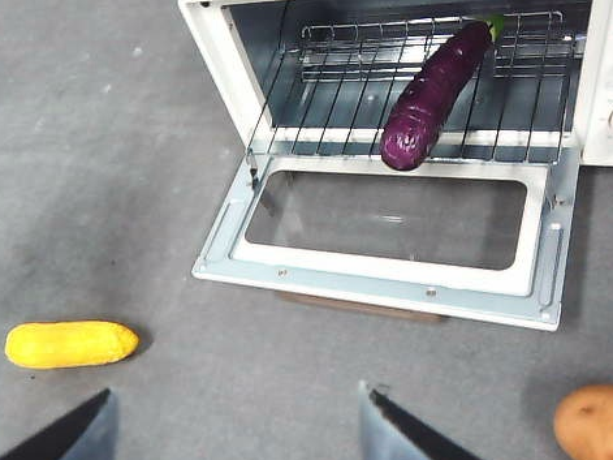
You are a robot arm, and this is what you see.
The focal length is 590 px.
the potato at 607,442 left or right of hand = right
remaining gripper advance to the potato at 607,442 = 18.6 cm
